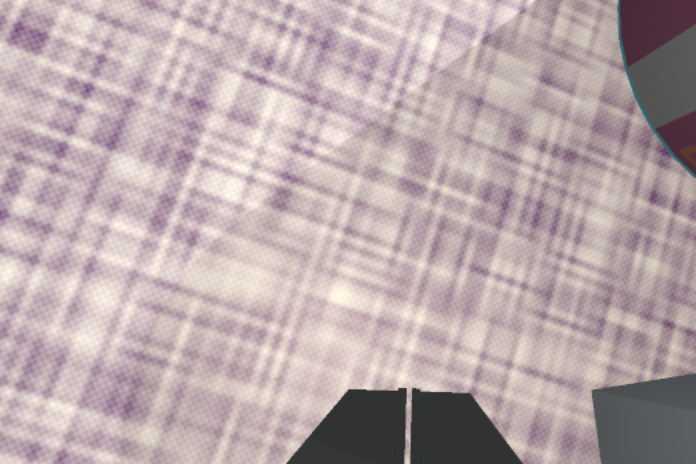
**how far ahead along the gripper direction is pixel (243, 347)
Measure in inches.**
roughly 0.6in

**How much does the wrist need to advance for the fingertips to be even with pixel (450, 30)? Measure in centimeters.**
roughly 5.3cm

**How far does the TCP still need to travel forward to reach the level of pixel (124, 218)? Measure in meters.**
roughly 0.021m

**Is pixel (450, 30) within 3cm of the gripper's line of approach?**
no

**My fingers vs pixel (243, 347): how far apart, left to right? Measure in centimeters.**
left by 2.8cm

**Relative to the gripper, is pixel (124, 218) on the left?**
yes

